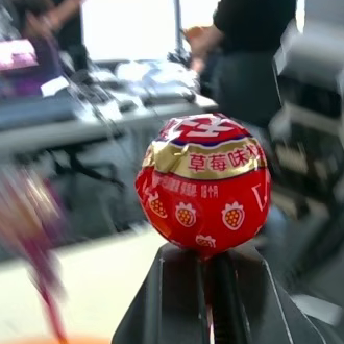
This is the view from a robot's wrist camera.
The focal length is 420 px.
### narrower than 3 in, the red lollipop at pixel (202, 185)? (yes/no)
Yes.

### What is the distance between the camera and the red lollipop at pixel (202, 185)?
8.0 cm.

